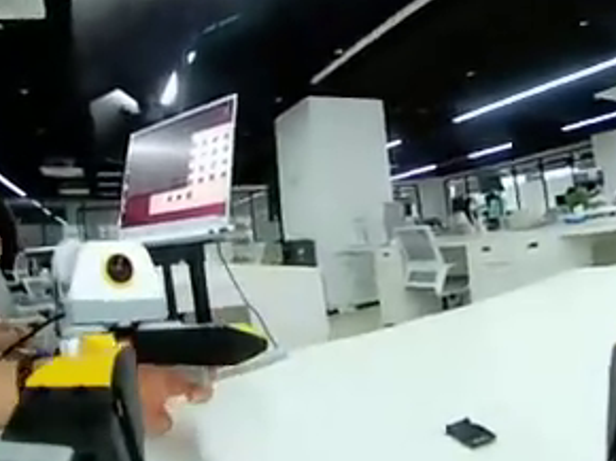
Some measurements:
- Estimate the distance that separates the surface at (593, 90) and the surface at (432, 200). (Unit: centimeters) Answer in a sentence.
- In the real scene, the surface at (593, 90) and the surface at (432, 200) are separated by 242.9 cm, point to point.
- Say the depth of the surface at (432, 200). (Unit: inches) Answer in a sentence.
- Along the camera's viewing axis, the surface at (432, 200) is 208.7 in out.
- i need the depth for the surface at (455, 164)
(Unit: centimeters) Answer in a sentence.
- Seen from the camera, the surface at (455, 164) lies at a depth of 516.0 cm.
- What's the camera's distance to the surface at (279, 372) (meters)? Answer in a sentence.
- The camera sees the surface at (279, 372) at a depth of 0.530 m.
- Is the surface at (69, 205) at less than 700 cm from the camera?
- Yes
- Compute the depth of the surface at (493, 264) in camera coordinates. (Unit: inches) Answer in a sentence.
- In this image, the depth of the surface at (493, 264) is roughly 117.1 in.
